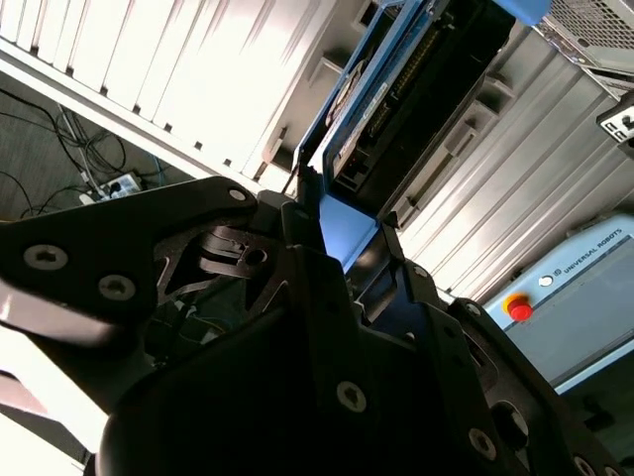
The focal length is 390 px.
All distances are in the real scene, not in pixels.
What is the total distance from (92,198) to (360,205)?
59.31 inches

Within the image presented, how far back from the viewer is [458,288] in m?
0.568

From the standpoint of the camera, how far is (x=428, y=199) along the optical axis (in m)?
0.494

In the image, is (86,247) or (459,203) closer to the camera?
(86,247)

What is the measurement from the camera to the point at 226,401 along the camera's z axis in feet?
0.207

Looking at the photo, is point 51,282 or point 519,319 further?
point 519,319

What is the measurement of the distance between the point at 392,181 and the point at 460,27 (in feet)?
0.170

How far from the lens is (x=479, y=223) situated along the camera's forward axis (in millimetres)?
516

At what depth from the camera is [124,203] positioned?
0.284 feet

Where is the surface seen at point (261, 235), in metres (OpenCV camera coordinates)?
(-0.015, 0.000, 0.110)

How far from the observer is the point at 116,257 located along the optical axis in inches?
2.90

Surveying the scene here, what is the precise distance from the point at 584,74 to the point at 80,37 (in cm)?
54.8

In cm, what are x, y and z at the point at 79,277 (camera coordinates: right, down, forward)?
(-4.0, 0.7, 6.7)

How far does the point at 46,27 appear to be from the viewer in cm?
41.4

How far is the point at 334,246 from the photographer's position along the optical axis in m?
0.142

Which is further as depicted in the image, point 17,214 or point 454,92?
point 17,214

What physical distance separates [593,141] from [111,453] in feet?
1.829

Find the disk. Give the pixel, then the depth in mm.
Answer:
(427, 90), 126 mm
